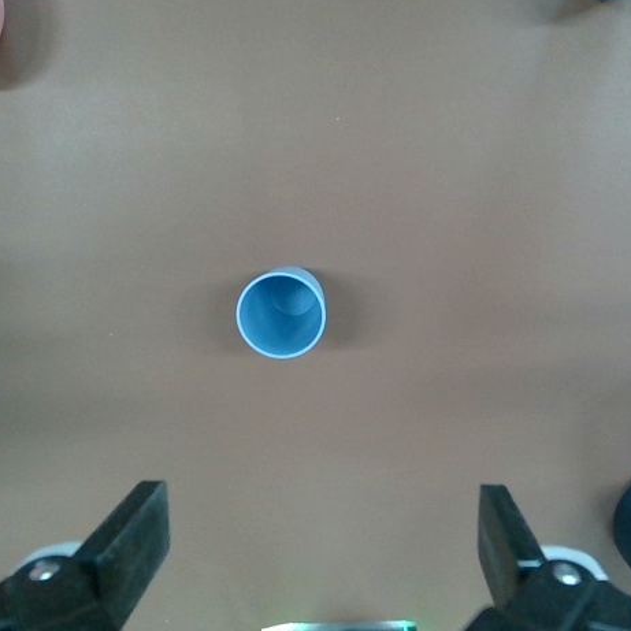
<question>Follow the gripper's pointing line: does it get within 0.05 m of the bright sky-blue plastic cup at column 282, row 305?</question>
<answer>nope</answer>
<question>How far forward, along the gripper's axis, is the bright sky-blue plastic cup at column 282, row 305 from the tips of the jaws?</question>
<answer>40.6 cm</answer>
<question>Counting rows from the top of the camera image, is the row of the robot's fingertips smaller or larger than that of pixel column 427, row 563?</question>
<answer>smaller</answer>
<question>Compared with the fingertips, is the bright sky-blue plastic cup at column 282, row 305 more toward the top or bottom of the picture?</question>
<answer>top</answer>
